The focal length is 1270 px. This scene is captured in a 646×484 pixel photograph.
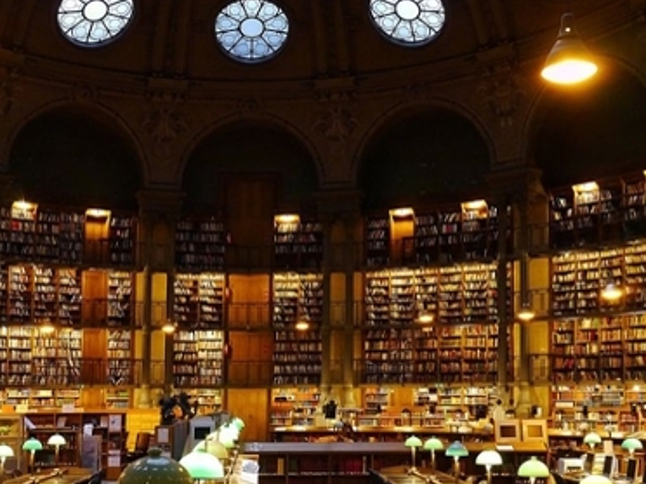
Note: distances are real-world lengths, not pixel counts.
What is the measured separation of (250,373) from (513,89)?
855 centimetres

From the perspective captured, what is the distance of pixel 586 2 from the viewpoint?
83.2 feet

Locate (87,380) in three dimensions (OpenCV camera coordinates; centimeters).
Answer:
(-515, 304, 2762)

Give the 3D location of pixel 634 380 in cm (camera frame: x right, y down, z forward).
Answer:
(579, 259, 2418)

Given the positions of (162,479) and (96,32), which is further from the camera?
(96,32)

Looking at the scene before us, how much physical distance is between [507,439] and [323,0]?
1182 centimetres

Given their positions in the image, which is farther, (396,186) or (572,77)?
(396,186)

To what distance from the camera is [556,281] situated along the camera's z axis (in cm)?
2642

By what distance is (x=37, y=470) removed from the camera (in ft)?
61.8

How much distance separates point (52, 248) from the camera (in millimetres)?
27537

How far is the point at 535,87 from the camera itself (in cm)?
2637

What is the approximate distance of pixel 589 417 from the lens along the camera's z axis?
2478 cm

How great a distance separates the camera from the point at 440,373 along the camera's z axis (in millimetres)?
27687

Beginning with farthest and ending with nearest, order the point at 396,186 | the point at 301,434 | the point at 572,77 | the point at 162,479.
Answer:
the point at 396,186 > the point at 301,434 > the point at 572,77 > the point at 162,479

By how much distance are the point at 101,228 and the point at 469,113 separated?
8.52 meters

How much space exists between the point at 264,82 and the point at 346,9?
2.45 metres

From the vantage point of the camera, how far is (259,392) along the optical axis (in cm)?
2890

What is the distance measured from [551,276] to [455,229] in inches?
101

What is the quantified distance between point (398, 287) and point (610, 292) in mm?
6945

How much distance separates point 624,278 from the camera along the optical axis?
81.8 ft

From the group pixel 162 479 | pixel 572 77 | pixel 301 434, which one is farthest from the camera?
pixel 301 434

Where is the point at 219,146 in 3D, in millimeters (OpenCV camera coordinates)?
(-2436, -2253, 29968)
